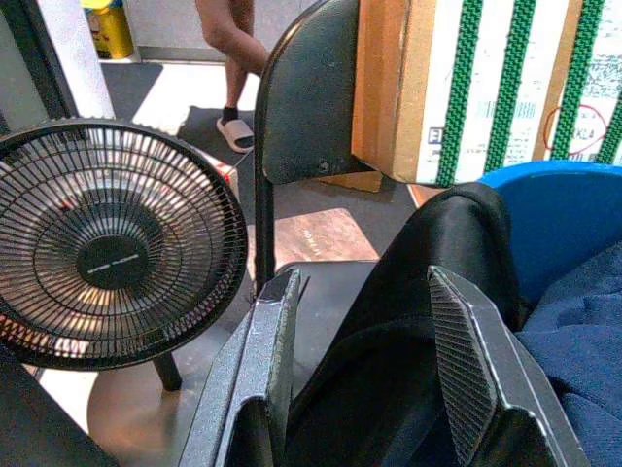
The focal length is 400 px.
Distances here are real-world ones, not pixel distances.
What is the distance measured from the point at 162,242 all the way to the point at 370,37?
1.103 ft

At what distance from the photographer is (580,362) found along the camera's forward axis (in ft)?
0.657

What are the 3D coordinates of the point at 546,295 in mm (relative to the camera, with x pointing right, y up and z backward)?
(183, -53, -314)

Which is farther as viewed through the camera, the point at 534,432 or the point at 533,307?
the point at 533,307

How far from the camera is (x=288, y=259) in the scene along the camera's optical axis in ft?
3.495

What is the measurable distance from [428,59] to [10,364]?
1.644 ft

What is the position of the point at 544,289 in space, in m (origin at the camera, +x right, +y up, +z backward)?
(0.193, -0.052, -0.335)

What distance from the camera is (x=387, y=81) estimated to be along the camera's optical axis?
12.18 inches

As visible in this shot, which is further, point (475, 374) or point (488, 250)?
point (488, 250)

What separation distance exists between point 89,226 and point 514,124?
0.446 metres

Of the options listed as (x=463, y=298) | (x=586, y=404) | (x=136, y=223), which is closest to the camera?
(x=463, y=298)

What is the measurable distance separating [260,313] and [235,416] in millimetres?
24

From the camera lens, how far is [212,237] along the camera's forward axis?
1.677ft

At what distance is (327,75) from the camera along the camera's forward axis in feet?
1.243

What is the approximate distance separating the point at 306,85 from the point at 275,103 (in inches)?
1.37

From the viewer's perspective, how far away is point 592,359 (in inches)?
7.84

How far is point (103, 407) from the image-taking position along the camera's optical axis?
2.424ft

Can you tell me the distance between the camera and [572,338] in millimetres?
215

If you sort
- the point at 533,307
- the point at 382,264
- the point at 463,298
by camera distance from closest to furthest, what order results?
the point at 463,298 < the point at 382,264 < the point at 533,307

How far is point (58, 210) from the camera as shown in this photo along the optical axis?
0.425 metres

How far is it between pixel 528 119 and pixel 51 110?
0.982m

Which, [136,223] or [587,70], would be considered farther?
[136,223]

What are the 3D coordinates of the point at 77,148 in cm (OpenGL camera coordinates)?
(-25.5, 8.5, -41.1)
